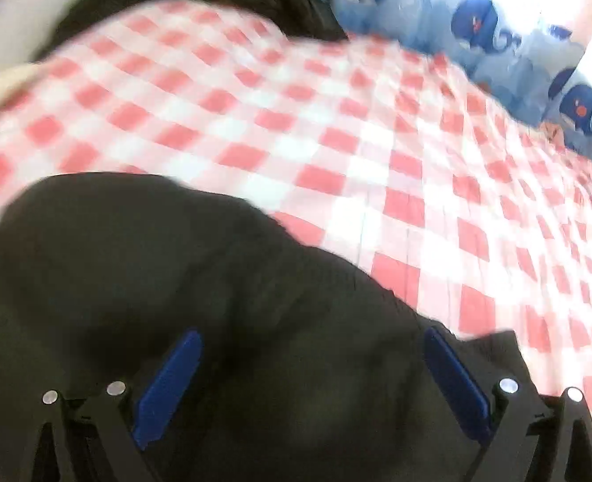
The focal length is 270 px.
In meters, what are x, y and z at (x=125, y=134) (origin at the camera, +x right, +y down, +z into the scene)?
(-0.258, -0.161, 0.327)

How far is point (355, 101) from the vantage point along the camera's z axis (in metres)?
0.453

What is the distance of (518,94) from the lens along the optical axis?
60.5 cm

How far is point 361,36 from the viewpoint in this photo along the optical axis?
2.145 feet

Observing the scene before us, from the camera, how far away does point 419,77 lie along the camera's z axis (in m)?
0.525

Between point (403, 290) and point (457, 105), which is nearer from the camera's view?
point (403, 290)

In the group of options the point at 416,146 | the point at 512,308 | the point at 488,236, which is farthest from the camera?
the point at 416,146

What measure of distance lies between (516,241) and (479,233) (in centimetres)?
7.4

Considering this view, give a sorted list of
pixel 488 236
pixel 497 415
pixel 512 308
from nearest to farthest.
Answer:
pixel 497 415 < pixel 512 308 < pixel 488 236

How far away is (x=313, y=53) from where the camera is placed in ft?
1.736

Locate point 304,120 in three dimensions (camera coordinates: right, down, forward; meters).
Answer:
(0.011, -0.196, 0.413)

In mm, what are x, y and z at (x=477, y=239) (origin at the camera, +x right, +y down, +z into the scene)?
(249, -5, 314)

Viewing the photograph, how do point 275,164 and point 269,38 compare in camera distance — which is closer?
point 275,164

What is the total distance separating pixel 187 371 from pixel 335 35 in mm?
812

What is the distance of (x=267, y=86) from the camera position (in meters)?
0.452

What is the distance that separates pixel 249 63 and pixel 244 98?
0.132 metres

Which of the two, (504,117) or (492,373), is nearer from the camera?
(492,373)

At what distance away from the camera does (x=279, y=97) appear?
44.0 cm

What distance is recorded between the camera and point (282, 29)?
0.588m

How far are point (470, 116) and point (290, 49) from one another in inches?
17.45

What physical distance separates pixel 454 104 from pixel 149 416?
26.62 inches

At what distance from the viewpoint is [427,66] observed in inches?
22.29

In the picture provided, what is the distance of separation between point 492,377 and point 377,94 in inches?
21.00
